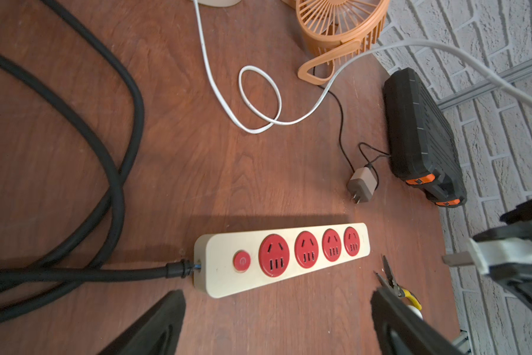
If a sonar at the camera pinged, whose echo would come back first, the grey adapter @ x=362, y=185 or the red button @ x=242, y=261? the red button
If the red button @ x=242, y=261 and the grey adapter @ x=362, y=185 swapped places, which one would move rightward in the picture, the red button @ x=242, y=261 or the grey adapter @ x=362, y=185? the red button
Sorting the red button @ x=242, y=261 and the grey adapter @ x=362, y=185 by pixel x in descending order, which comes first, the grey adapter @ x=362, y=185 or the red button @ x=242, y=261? the grey adapter
